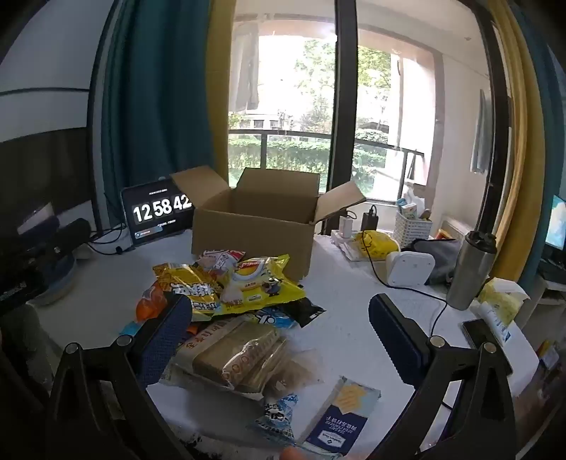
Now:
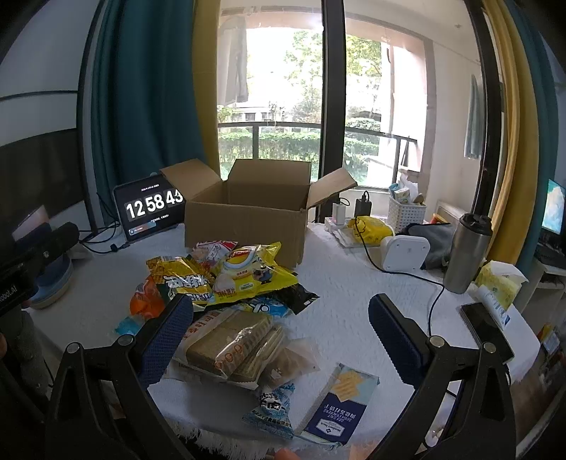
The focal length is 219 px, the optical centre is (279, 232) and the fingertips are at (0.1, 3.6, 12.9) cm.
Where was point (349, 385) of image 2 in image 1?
[351, 398]
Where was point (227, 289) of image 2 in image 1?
[234, 300]
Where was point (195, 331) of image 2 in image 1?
[202, 341]
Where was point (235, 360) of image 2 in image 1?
[241, 371]
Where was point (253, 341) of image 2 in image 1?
[259, 353]
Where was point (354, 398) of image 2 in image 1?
[355, 411]
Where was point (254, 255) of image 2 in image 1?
[263, 267]
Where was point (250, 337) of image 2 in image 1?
[257, 348]
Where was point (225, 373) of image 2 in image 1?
[232, 384]
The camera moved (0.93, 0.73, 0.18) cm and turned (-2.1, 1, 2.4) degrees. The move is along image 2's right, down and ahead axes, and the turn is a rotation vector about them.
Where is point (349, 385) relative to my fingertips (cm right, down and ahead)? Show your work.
Match in image 1: (351, 398)
Lens distortion: too large to triangulate
Depth ≈ 20.4 cm
Right of the camera ≈ 8.4 cm
Down from the camera ≈ 18.4 cm
From the fingertips = (right, down, depth) - fingertips = (8.4, 18.4, 20.4) - (0.1, 3.6, 12.9) = (8.3, 14.8, 7.5) cm
If I closed now, would that point be between the fingertips? no
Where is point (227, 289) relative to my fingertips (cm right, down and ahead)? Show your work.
Match in image 1: (234, 300)
Lens distortion: small
With the camera's turn undone = (234, 300) rotated by (2.1, -1, -2.4) degrees = (233, 293)
Disparity in x = 233 - 227 = 6 px, too small to triangulate
Depth ≈ 28.1 cm
Right of the camera ≈ -7.0 cm
Down from the camera ≈ 7.7 cm
From the fingertips = (right, down, depth) - fingertips = (-7.0, 7.7, 28.1) - (0.1, 3.6, 12.9) = (-7.1, 4.1, 15.2) cm
If I closed now, would that point be between the fingertips? no
